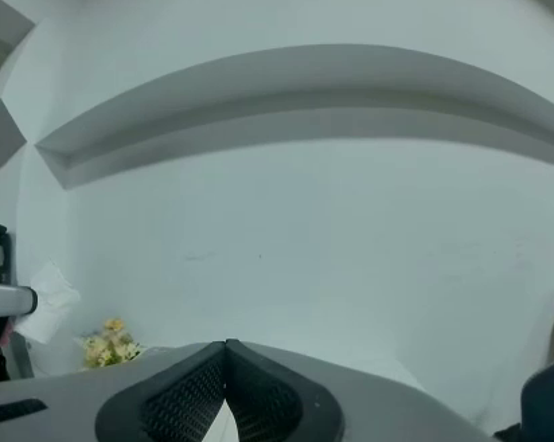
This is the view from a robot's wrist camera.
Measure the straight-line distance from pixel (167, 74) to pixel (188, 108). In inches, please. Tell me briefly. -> Best guess: 5.5in.
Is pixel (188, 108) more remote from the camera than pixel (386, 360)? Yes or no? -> yes
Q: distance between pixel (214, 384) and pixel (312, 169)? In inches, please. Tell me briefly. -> Close to 18.9in.
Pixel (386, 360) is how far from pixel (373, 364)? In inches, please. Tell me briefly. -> Just about 1.5in.
